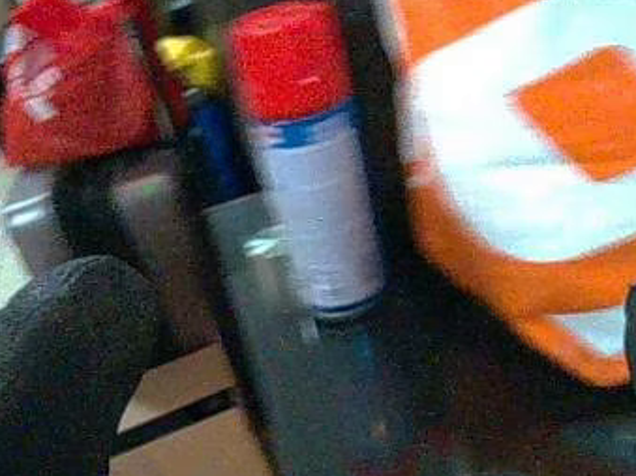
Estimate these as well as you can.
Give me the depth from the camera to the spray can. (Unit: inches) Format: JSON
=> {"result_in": 15.8}
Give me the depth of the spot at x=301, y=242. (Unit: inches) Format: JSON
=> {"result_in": 17.1}
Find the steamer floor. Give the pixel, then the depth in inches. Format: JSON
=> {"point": null, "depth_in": null}
